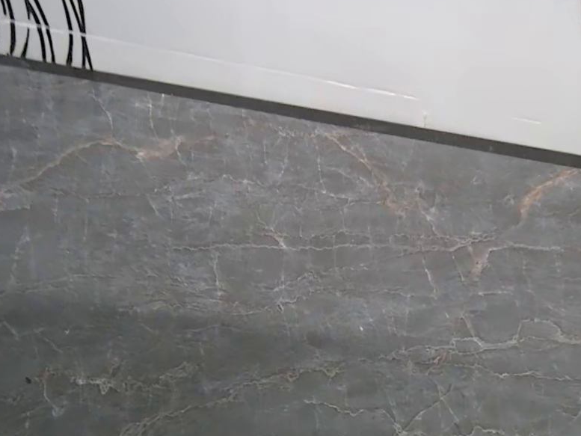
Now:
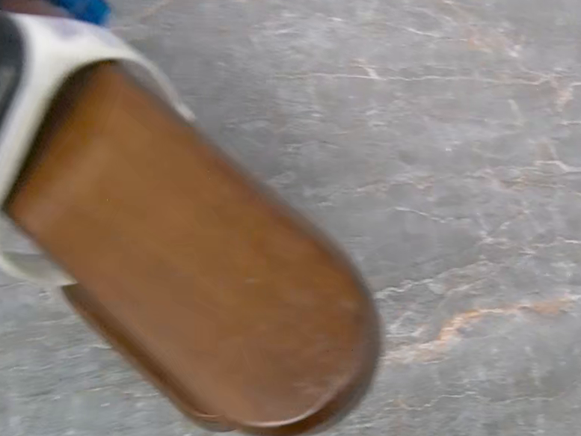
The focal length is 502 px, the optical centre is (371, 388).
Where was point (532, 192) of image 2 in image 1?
[448, 375]
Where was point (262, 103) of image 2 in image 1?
[159, 281]
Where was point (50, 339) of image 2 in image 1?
out of view
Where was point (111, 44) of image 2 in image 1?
moved
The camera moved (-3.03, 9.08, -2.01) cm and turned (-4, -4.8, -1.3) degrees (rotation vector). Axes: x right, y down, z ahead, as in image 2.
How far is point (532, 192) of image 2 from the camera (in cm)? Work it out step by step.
In image 1: (448, 375)
Lens distortion: small, but non-square pixels can throw off triangulation
Depth ≈ 32.5 cm
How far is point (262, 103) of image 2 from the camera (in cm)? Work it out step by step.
In image 1: (159, 281)
Lens distortion: small, but non-square pixels can throw off triangulation
Depth ≈ 33.3 cm
